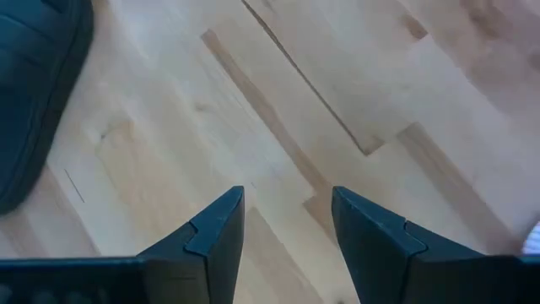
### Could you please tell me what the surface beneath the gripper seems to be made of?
It seems to be made of light-coloured wood.

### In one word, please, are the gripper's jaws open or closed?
Open

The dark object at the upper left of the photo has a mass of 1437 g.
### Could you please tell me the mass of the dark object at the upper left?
Its mass is 1437 g.

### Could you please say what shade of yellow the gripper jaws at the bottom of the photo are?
They're black, not yellow.

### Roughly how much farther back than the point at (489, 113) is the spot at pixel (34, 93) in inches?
1.1 in

